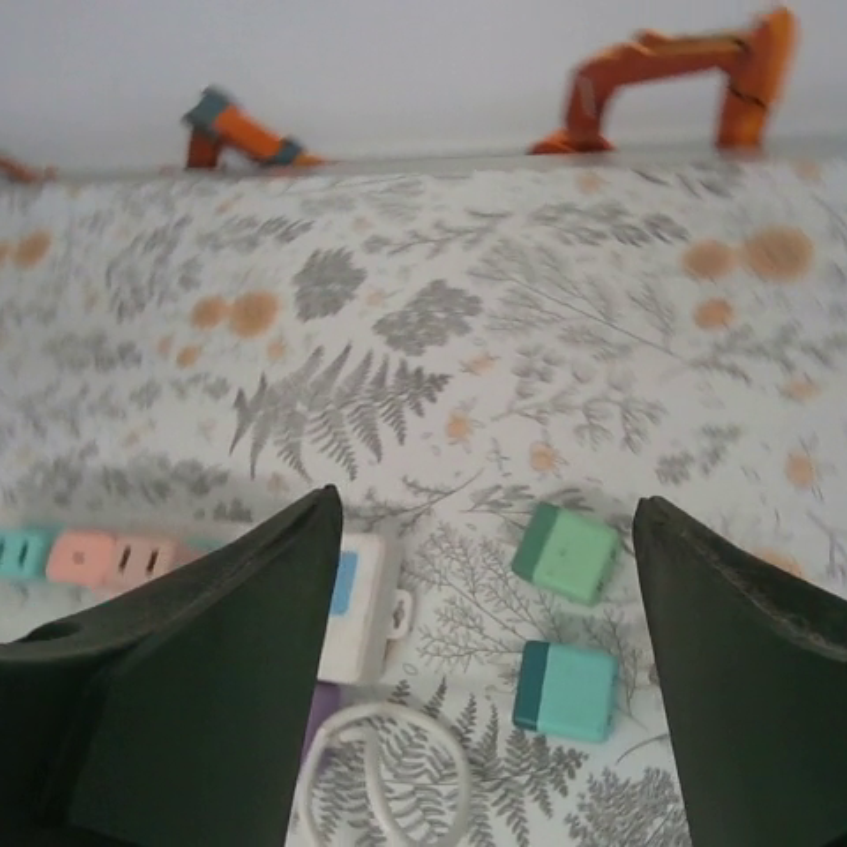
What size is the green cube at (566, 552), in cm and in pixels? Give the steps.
Actual size ≈ 4.7 cm
Opposite edges: (522, 534), (608, 571)
Apparent size = √((608 − 522)² + (571 − 534)²) = 94 px
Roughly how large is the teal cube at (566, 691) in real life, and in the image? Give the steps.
Actual size ≈ 4.6 cm
Opposite edges: (517, 682), (614, 701)
Apparent size = √((614 − 517)² + (701 − 682)²) = 99 px
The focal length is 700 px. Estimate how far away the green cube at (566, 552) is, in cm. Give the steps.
Distance from the camera = focal length × actual size ÷ apparent size = 700 × 4.7 ÷ 94 = 35.0 cm
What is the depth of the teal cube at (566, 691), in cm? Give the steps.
Distance from the camera = focal length × actual size ÷ apparent size = 700 × 4.6 ÷ 99 = 32.5 cm
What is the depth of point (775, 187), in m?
0.437
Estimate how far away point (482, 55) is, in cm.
46.1
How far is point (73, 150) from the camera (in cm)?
64.5
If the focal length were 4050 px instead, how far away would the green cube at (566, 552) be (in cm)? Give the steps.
Distance from the camera = focal length × actual size ÷ apparent size = 4050 × 4.7 ÷ 94 = 202.5 cm
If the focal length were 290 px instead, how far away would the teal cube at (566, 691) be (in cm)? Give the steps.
Distance from the camera = focal length × actual size ÷ apparent size = 290 × 4.6 ÷ 99 = 13.5 cm
